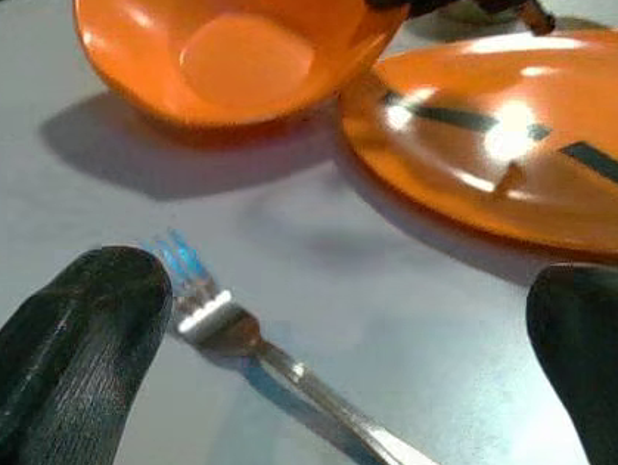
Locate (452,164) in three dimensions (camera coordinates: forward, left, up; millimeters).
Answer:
(311, -74, 35)

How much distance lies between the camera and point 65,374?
6.6cm

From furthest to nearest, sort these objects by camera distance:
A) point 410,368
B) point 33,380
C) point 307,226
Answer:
point 307,226 → point 410,368 → point 33,380

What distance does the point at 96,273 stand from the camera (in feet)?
0.276

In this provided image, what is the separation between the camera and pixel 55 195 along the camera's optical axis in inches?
12.74

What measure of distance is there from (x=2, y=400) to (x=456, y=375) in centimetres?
17.9

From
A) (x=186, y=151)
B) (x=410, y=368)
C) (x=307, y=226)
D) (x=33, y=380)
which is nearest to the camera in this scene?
(x=33, y=380)

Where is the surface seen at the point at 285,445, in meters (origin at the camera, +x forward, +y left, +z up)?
(0.198, 0.008, -0.070)

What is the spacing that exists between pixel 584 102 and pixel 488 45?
86 mm

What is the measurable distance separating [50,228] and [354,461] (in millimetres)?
196

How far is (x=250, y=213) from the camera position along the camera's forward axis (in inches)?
11.67

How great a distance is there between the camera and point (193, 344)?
0.234 meters

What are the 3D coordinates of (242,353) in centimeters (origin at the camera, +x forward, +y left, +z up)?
(22.8, 2.5, -4.6)

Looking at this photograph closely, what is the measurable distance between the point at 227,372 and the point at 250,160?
144mm

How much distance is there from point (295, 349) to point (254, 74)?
220mm

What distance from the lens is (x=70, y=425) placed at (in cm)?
6.8

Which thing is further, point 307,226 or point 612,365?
point 307,226

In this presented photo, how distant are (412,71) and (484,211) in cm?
14.5

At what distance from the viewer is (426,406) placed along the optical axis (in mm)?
205

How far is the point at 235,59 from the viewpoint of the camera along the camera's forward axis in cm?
39.7

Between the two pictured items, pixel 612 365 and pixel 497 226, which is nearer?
pixel 612 365

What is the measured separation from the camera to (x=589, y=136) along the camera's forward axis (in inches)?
12.68

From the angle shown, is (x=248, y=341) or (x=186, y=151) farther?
(x=186, y=151)
